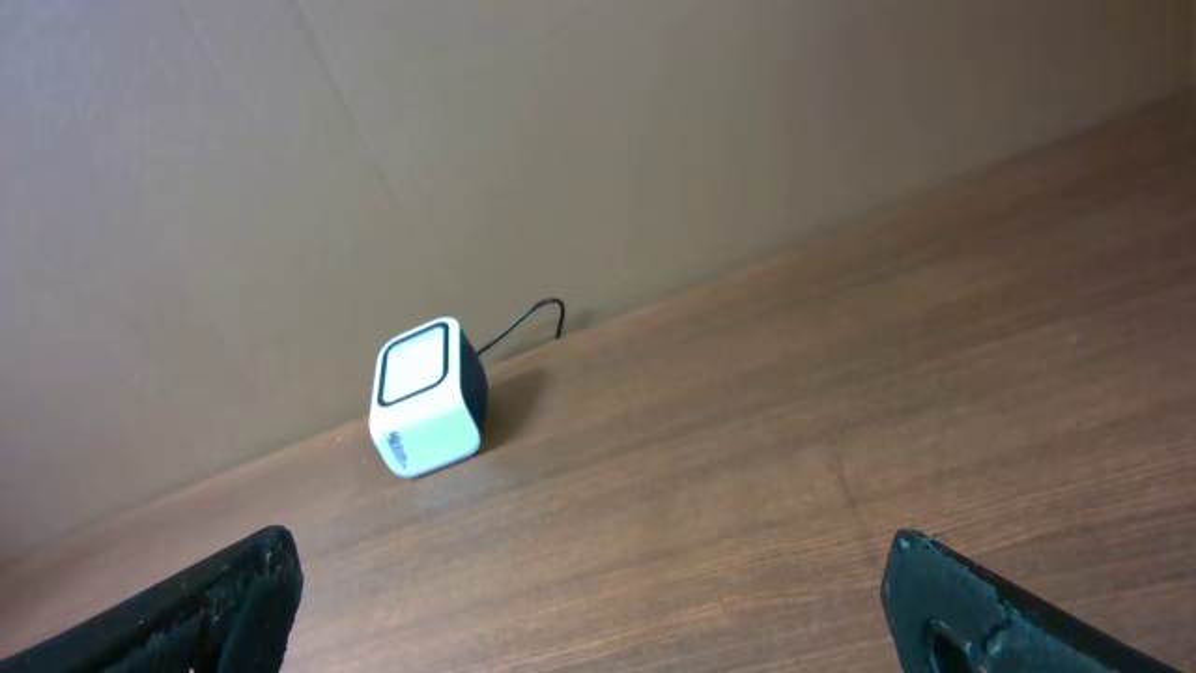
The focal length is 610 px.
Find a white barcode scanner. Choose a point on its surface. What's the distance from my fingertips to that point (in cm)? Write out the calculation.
Where the fingertips would meet: pixel (591, 557), depth ≈ 9.5 cm
White barcode scanner: pixel (430, 374), depth ≈ 52.2 cm
Ahead = object depth - fingertip depth = 52.2 - 9.5 = 42.7 cm
Right of the fingertips ≈ -13.9 cm
Down from the fingertips ≈ 0.0 cm
Straight-line distance = √(ahead² + right² + down²) = √(42.7² + (-13.9)² + 0.0²) = 44.9 cm
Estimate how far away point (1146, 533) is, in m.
0.24
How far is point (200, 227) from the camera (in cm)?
62.1
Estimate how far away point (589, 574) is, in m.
0.34
